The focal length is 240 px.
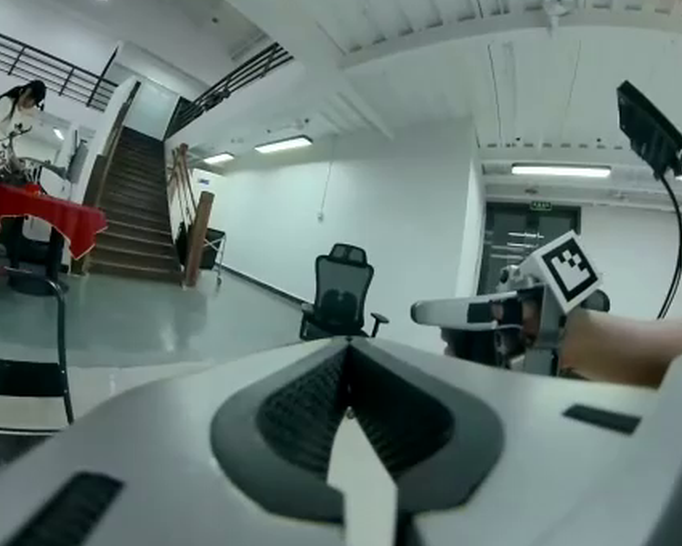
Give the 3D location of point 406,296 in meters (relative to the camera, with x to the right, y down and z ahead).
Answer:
(0.697, 0.261, 2.570)

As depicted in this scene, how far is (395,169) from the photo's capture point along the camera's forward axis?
2.670m

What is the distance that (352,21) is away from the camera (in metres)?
1.219

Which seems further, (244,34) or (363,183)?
(244,34)

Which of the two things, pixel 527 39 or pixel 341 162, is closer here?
pixel 527 39

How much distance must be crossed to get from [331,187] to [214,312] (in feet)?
7.114

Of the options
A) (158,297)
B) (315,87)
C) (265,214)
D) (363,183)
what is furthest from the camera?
(265,214)

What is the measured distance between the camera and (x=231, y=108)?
2782 millimetres

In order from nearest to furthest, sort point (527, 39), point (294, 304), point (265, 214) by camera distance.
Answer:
point (527, 39), point (294, 304), point (265, 214)

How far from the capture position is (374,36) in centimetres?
133.1

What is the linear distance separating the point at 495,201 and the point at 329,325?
4185 mm

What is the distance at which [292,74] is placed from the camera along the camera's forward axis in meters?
1.966

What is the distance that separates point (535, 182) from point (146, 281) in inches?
229.92

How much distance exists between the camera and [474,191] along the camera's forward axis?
8.432 feet

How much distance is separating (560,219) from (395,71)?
419.2 cm

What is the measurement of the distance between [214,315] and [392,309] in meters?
1.839

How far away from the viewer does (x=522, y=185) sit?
3.353 metres

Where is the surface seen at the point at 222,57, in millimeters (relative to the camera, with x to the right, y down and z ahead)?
(-3344, -5634, 4537)

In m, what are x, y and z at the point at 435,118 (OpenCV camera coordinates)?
(1.109, -1.755, 2.303)

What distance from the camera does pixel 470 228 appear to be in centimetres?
259.7

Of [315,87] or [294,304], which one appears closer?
[315,87]

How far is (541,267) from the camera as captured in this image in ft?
0.635

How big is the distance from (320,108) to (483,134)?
6.923 ft
